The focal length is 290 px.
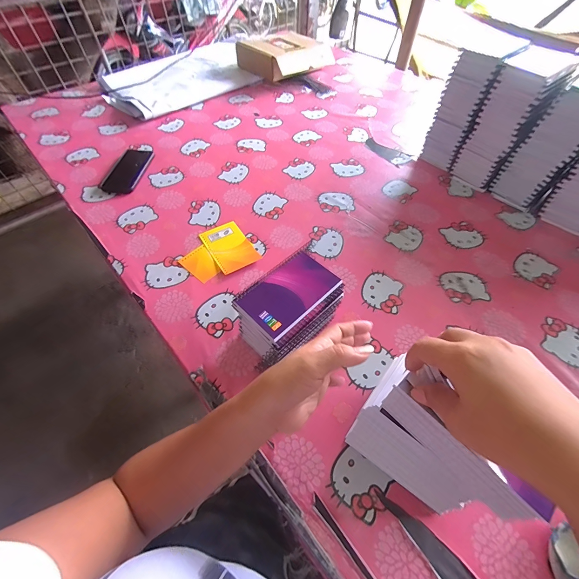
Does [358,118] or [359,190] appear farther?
[358,118]

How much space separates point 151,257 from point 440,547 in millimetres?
622

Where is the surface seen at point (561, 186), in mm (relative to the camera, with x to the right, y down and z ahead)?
(559, -211, 597)

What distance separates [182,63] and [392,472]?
1351 mm

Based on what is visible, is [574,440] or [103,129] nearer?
[574,440]

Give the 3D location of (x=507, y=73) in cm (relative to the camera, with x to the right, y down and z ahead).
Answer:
(41.7, -41.3, 55.5)

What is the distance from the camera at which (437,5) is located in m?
1.369

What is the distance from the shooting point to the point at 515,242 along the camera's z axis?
0.611 meters

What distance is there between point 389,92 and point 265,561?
127.8cm

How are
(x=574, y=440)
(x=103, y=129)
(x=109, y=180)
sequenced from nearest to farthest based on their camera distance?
(x=574, y=440) < (x=109, y=180) < (x=103, y=129)

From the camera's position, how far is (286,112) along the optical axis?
0.923 meters

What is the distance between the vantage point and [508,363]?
174mm

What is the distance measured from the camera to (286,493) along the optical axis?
35.6 centimetres

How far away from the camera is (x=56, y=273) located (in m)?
1.376

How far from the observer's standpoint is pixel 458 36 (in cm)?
142.7

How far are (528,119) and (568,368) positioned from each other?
474mm

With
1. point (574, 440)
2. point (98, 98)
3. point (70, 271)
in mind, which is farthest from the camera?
point (70, 271)

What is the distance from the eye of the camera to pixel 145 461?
11.27 inches

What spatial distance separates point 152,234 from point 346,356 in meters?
0.526

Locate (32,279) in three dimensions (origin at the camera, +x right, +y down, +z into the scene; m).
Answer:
(-1.168, -0.043, 1.319)

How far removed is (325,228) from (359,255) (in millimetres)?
97

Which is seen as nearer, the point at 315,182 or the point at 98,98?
the point at 315,182

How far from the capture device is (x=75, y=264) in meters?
1.413
